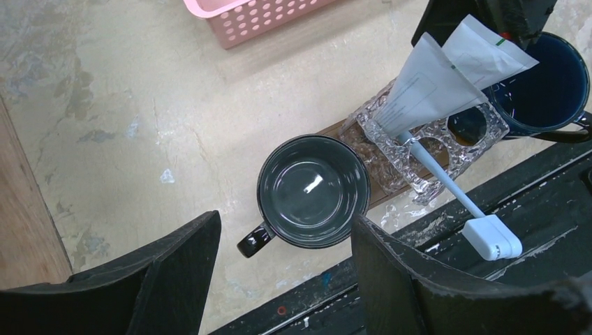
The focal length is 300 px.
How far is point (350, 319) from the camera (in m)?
0.339
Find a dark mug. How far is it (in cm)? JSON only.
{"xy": [313, 184], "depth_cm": 31.7}
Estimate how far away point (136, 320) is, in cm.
7.1
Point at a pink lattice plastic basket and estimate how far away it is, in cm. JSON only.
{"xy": [241, 19], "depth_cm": 31.1}
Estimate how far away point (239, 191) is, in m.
0.349
